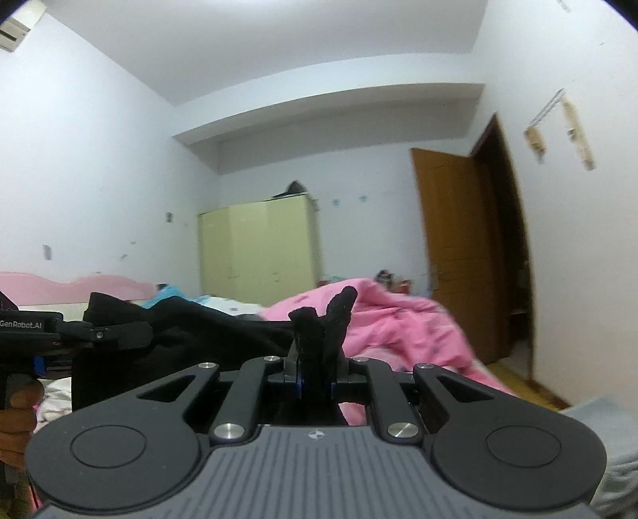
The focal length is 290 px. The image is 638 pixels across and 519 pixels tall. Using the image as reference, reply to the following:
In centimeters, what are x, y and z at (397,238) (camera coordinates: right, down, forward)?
(70.5, -32.5, 254.1)

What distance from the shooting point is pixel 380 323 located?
101.9 centimetres

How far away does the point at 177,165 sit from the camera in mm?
2275

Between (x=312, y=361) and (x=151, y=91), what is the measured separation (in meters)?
2.745

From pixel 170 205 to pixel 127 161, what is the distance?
557mm

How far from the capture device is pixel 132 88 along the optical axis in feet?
5.433

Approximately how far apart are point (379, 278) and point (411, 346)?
1.591 metres

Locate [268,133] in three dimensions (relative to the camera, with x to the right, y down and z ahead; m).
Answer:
(-0.493, -1.463, 2.819)

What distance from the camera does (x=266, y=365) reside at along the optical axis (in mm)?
93

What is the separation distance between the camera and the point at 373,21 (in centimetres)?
147.9

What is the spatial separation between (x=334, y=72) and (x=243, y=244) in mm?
1574

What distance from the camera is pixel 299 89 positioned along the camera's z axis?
6.466 ft

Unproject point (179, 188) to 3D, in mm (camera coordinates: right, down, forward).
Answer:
(-1172, -738, 2291)

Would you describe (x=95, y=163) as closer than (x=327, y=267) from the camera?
Yes

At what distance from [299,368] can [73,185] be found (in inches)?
74.05

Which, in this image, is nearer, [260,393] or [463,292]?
[260,393]

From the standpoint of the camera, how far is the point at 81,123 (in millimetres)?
1234

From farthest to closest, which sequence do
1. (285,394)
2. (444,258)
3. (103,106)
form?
(444,258) → (103,106) → (285,394)

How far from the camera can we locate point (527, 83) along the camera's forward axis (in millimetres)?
1112

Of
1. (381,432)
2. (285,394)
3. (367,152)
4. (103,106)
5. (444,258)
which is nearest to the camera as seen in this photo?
(381,432)

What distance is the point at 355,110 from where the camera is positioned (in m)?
2.560

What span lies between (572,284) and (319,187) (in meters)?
2.237

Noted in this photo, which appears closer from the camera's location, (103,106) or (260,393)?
(260,393)
